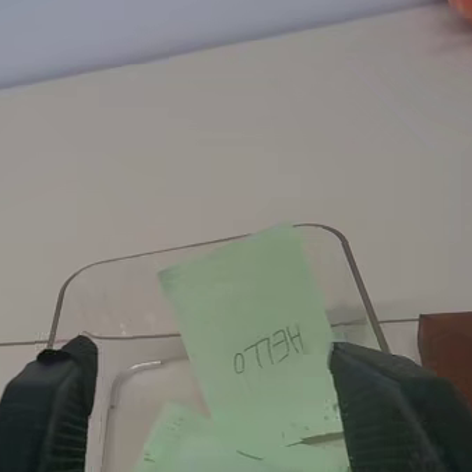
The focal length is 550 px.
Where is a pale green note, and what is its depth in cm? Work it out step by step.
Location: (247, 303)
Edge pixels: (225, 246), (298, 440)
Size in the image = sqrt((298 - 225)^2 + (440 - 246)^2) = 207 px
Real size: about 7.2 cm
Distance from the camera = focal length * real size / size in the image = 550 * 7.2 / 207 = 19.1 cm
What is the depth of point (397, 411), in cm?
7.3
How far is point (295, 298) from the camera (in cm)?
19.5
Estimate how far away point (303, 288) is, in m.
0.195
